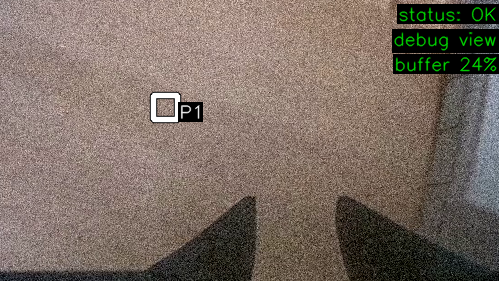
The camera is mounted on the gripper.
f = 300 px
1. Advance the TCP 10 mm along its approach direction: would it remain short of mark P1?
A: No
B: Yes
B
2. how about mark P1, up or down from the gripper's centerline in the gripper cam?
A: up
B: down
A
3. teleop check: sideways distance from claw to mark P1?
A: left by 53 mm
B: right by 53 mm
A
